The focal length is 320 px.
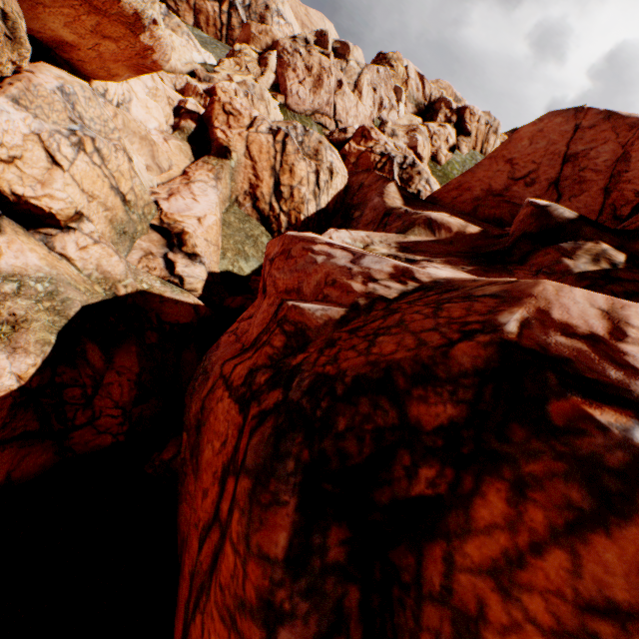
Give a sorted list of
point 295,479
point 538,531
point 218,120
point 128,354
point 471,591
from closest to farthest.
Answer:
point 538,531 < point 471,591 < point 295,479 < point 128,354 < point 218,120

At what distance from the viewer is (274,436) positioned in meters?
4.84

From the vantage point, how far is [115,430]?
427 inches

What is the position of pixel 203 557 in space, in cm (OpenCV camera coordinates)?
(-225, 461, 619)

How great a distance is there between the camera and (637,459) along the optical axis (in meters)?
2.75

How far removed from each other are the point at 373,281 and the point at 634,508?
5.83m

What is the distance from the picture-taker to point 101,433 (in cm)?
1075

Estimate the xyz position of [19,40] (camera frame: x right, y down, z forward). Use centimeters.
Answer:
(-1043, -970, 1111)

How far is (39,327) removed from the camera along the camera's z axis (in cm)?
1020

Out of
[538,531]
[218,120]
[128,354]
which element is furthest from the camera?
[218,120]

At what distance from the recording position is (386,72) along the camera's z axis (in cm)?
4312

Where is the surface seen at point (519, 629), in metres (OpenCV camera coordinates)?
(1.84, 2.85, 2.93)

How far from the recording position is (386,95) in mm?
43500

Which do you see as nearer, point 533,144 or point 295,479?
point 295,479

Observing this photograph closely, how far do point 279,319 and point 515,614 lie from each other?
6.19 meters

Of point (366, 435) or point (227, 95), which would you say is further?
point (227, 95)

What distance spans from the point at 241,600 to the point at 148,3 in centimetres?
1900

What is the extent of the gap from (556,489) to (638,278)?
1159 cm

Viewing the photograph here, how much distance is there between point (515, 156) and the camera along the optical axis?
25.2 meters

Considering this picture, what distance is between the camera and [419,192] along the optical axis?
101 ft

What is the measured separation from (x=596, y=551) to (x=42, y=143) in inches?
669

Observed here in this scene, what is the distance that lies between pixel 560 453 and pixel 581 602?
1.18m

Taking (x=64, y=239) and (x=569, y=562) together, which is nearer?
(x=569, y=562)
